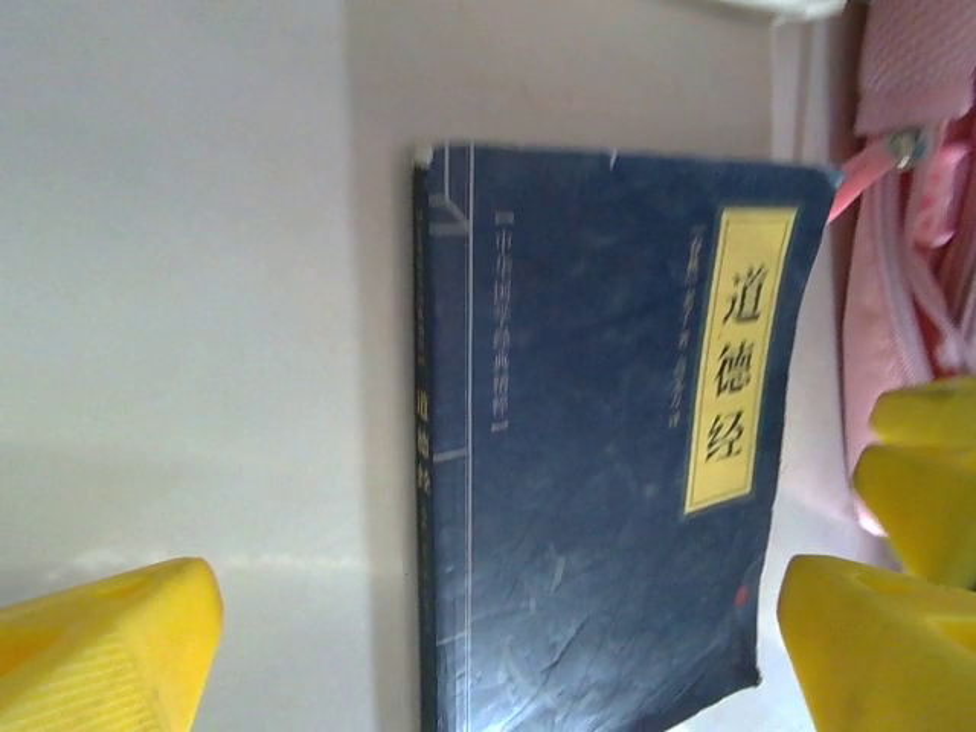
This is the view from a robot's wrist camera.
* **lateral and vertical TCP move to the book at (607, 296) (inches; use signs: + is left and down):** (-1.0, -0.8)
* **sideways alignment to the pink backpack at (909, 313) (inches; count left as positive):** -5.8
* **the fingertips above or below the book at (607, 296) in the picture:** below
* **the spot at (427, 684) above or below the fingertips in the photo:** below
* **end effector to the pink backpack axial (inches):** 5.2
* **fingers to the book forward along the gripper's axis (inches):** 2.8
